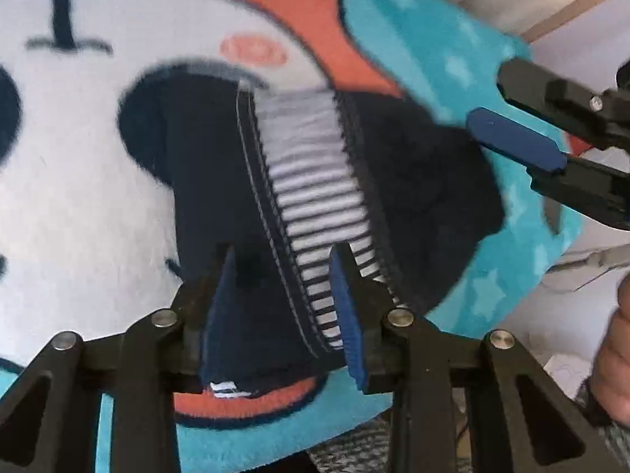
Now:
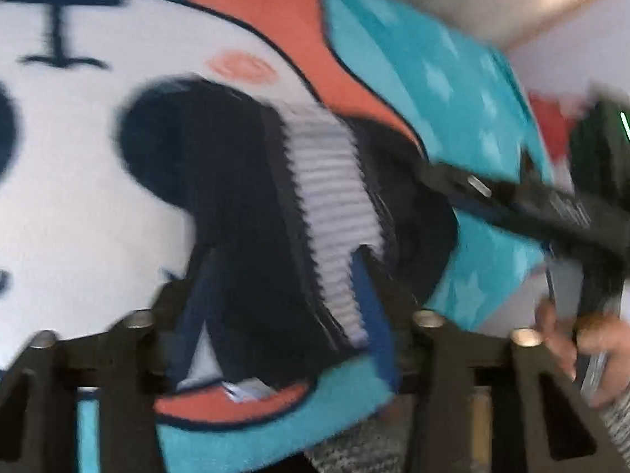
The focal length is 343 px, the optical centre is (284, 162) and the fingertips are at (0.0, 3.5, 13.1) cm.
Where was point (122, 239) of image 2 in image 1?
[122, 224]
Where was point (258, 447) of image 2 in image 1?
[258, 445]
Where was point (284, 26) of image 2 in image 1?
[298, 9]
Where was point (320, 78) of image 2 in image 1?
[334, 62]
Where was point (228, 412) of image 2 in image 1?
[229, 408]
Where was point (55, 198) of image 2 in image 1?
[56, 182]
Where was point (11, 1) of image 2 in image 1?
out of view
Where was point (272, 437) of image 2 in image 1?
[273, 436]
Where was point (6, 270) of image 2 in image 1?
[4, 254]
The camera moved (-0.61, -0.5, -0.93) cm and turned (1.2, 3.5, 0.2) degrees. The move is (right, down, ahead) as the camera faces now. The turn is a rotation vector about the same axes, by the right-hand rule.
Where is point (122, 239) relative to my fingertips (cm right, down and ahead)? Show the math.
Same point in image 1: (122, 224)
Lens distortion: too large to triangulate
Depth ≈ 15.7 cm
Right of the camera ≈ -8.3 cm
Down from the camera ≈ 3.9 cm
Offset = (right, down, depth) - fingertips = (-8.3, 3.9, 15.7) - (0.0, 3.5, 13.1) = (-8.3, 0.4, 2.6) cm
Between the fingers? no
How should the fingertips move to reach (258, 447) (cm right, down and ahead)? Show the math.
Same point in image 1: (258, 445)
Lens distortion: too large to triangulate
Depth ≈ 14.6 cm
Right of the camera ≈ -1.5 cm
Down from the camera ≈ 16.3 cm
Offset = (right, down, depth) - fingertips = (-1.5, 16.3, 14.6) - (0.0, 3.5, 13.1) = (-1.5, 12.8, 1.5) cm
Between the fingers? no
